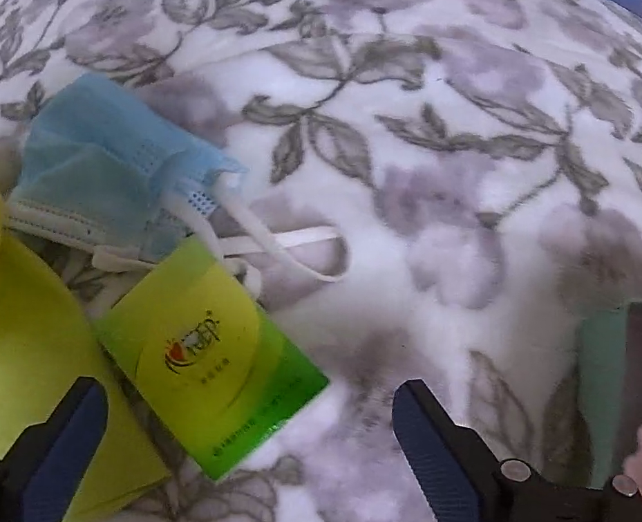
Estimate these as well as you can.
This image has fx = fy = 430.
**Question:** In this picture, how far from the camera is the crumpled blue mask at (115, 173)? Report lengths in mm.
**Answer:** About 132 millimetres.

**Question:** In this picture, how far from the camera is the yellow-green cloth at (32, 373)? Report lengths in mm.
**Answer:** About 127 millimetres.

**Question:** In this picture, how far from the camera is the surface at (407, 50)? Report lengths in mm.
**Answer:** About 178 millimetres.

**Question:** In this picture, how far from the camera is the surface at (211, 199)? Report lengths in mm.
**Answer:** About 147 millimetres.

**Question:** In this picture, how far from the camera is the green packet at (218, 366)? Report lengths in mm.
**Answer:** About 115 millimetres.

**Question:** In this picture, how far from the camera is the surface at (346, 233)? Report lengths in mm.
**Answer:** About 158 millimetres.

